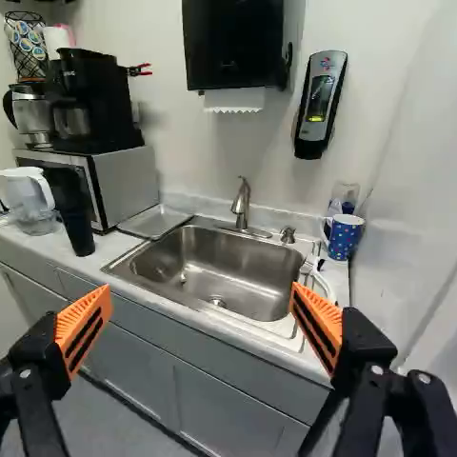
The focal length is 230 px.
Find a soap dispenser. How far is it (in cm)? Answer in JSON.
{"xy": [321, 104], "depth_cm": 66.1}
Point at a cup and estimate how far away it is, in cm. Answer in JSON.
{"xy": [343, 237], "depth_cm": 72.4}
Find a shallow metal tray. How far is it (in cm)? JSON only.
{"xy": [154, 222], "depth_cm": 102.4}
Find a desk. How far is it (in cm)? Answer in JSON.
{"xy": [115, 249], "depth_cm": 83.9}
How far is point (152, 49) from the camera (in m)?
0.908
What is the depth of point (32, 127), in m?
0.925
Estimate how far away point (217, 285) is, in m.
0.956
